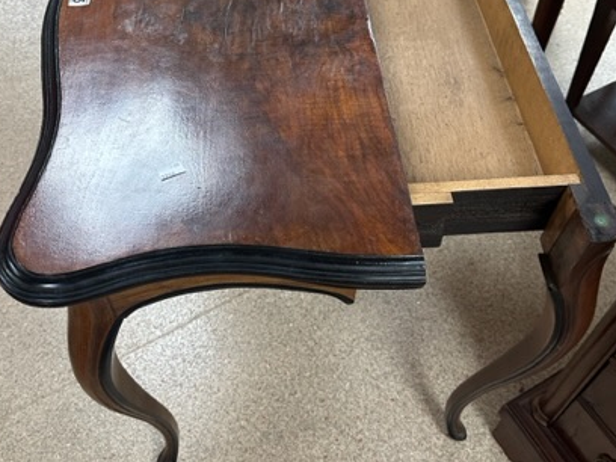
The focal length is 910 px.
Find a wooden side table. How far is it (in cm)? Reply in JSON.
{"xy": [287, 110], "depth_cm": 101.2}
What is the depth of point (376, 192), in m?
0.953
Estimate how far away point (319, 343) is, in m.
1.554
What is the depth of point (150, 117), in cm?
99.5
